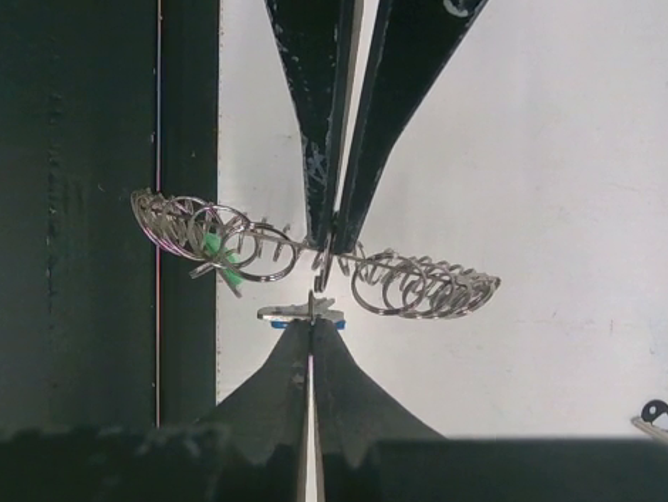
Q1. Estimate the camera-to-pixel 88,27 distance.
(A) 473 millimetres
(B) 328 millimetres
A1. B

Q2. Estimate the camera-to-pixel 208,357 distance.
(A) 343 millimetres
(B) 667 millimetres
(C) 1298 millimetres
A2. A

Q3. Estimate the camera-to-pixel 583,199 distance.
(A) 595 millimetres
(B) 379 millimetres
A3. B

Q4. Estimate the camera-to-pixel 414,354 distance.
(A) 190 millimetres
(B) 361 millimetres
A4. B

